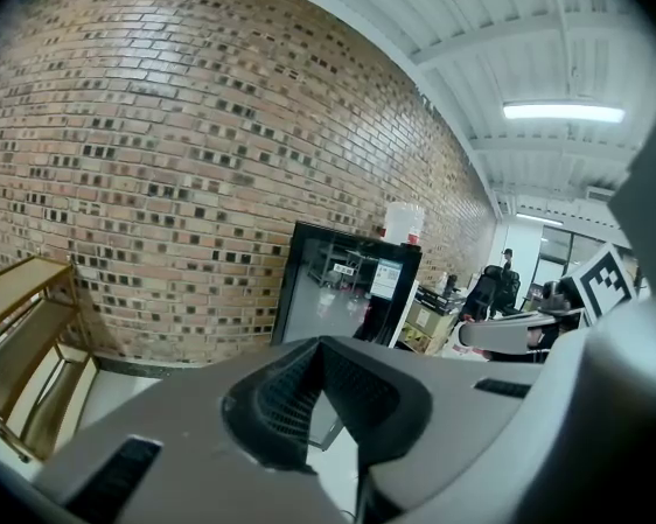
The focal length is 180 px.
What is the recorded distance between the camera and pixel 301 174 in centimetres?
80.6

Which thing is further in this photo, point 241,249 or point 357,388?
point 241,249

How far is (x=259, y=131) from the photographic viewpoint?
2.059 feet

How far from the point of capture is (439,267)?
2.046 meters

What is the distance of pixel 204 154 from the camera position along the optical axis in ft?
1.800

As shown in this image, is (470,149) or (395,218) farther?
(470,149)

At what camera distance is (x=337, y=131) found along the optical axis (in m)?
0.821

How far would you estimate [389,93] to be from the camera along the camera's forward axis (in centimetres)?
90.3

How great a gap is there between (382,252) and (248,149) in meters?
0.700

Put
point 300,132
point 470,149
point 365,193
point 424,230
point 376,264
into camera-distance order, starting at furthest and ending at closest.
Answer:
point 470,149 > point 424,230 > point 365,193 > point 300,132 > point 376,264

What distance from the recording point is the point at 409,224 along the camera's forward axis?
1030mm

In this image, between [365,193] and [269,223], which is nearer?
[269,223]

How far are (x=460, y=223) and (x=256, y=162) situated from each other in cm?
261.5

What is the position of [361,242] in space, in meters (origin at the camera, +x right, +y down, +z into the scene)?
(0.094, -0.055, 0.494)

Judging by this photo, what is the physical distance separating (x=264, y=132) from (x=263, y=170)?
7.21 inches

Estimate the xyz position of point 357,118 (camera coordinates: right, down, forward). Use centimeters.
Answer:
(19.3, -85.5, 85.3)

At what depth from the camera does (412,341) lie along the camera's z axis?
1578 millimetres

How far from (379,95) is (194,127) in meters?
1.155

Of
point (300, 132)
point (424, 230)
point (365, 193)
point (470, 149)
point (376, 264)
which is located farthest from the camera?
point (470, 149)

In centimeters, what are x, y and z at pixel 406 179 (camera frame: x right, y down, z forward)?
(62.8, -63.6, 123.5)

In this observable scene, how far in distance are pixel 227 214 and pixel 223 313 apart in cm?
50.8

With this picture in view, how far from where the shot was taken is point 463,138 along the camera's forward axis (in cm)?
164.3

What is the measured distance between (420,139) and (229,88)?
146.0cm
